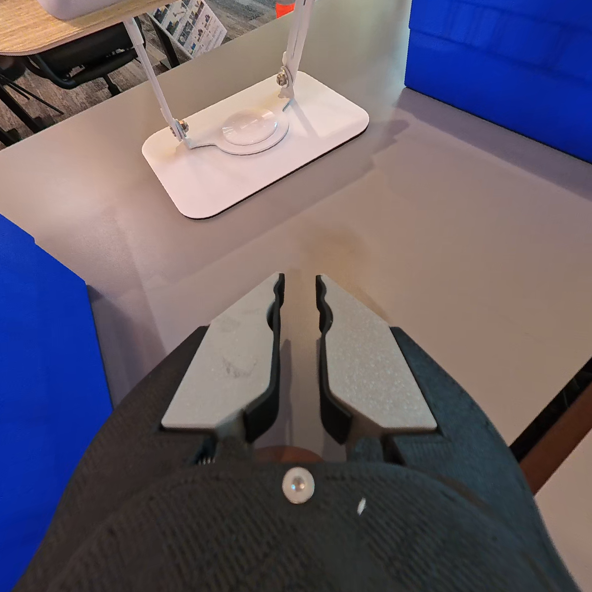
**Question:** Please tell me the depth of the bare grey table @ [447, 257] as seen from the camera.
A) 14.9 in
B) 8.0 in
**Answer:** B)

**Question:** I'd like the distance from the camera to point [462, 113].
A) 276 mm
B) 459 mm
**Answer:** A)

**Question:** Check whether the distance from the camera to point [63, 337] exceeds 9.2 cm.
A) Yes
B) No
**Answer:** A)

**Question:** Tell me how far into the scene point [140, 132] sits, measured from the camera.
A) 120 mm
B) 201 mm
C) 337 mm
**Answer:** C)

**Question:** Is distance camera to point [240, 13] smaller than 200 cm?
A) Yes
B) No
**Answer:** B)

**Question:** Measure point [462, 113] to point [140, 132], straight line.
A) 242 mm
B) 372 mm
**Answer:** B)

